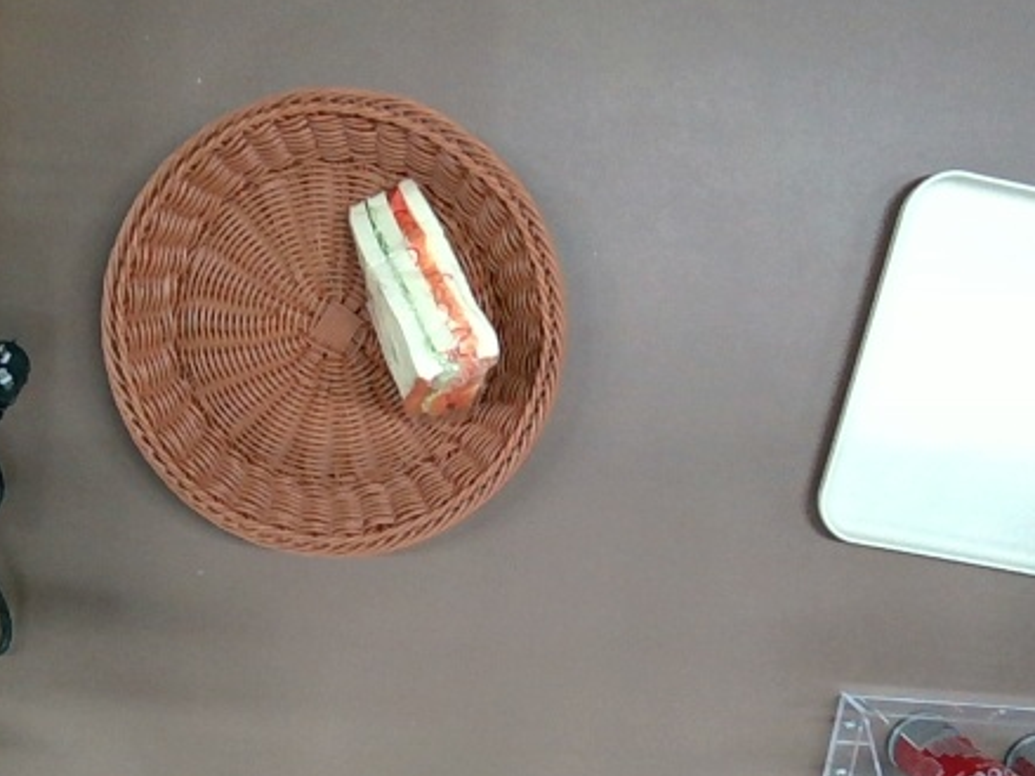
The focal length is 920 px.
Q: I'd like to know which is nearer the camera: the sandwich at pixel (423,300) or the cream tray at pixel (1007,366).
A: The sandwich.
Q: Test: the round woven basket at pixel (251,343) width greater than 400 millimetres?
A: No.
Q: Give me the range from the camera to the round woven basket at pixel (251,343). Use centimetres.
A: 61.6 centimetres.
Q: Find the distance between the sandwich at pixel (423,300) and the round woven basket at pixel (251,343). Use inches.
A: 5.6 inches.
